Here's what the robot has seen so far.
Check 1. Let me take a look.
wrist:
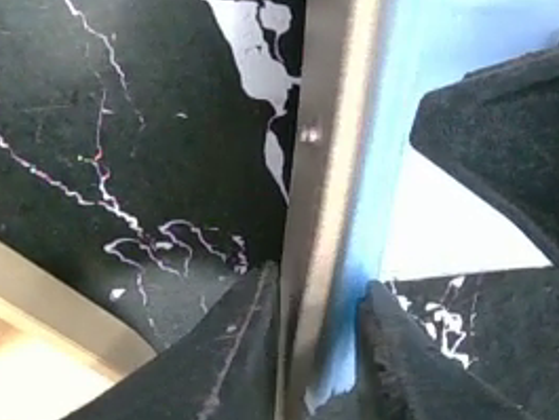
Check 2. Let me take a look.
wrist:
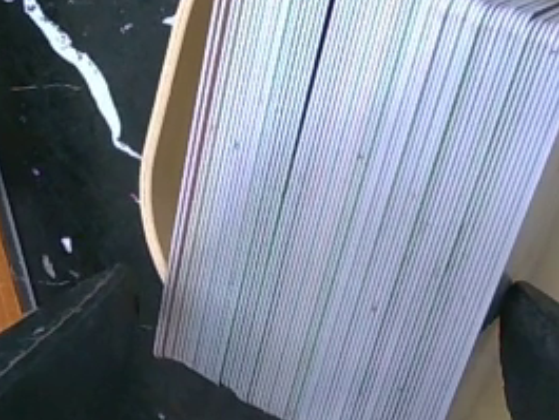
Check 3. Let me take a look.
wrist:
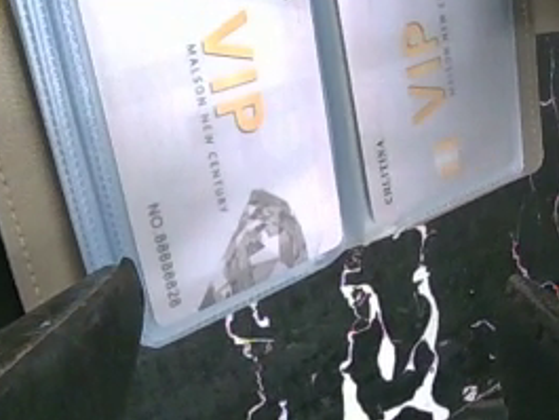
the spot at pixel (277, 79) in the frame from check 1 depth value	19 cm
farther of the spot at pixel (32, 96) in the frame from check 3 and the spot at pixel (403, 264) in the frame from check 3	the spot at pixel (403, 264) in the frame from check 3
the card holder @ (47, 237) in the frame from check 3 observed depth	18 cm
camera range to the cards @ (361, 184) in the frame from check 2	13 cm
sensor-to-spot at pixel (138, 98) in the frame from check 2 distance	21 cm
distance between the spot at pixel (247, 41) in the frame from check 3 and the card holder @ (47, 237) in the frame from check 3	6 cm
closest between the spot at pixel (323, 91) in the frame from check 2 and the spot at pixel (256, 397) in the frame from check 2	the spot at pixel (323, 91) in the frame from check 2
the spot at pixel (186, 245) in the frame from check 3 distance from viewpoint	18 cm
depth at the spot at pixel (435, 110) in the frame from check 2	12 cm
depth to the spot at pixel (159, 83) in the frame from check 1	18 cm
